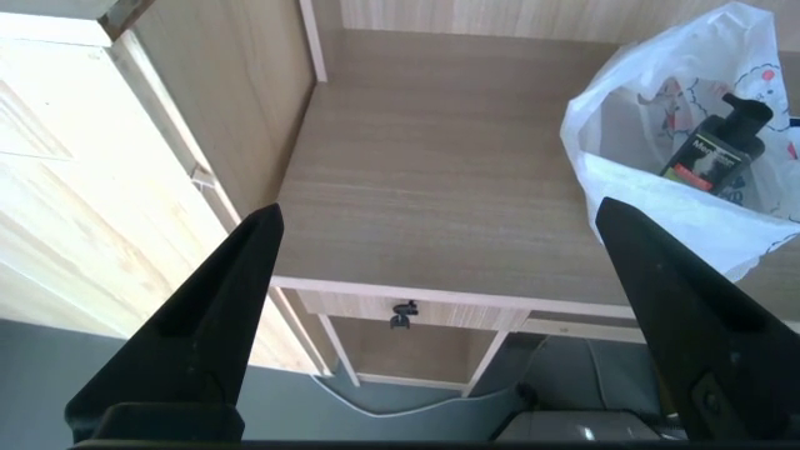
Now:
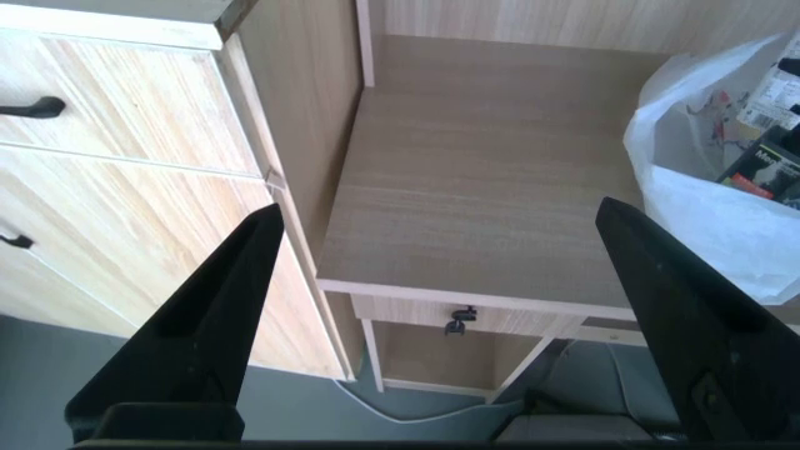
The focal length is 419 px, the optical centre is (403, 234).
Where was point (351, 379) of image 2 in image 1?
[327, 374]
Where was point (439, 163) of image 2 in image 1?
[386, 157]
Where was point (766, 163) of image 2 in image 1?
[703, 152]
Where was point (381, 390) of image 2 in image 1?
[357, 385]
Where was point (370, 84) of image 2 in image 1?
[323, 79]
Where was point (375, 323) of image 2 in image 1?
[332, 318]
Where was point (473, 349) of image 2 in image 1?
[445, 344]
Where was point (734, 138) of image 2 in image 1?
[684, 127]
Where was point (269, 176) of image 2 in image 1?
[195, 173]
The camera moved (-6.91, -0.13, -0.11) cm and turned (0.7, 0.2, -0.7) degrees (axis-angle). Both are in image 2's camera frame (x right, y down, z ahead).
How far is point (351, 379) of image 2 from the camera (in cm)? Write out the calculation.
Match in image 1: (327, 374)
Lens distortion: small
With the camera's turn undone = (327, 374) rotated by (-0.7, -0.2, 0.7) degrees = (323, 379)
Parallax in x = 323 − 351 = -28 px
Pixels from centre = 323 − 403 = -80 px
Depth = (focal length × move right − pixels from centre × move ahead) / parallax = (419 × (-6.91) − (-80) × (-0.11)) / (-28) = (-2895.29 − 8.8) / (-28) = -2904.09 / (-28) = 103.7 cm
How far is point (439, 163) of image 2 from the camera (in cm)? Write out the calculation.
Match in image 1: (386, 157)
Lens distortion: small
With the camera's turn undone = (386, 157) rotated by (-0.7, -0.2, 0.7) degrees = (385, 162)
Parallax in x = 385 − 439 = -54 px
Pixels from centre = 385 − 403 = -18 px
Depth = (focal length × move right − pixels from centre × move ahead) / parallax = (419 × (-6.91) − (-18) × (-0.11)) / (-54) = (-2895.29 − 1.98) / (-54) = -2897.27 / (-54) = 53.7 cm
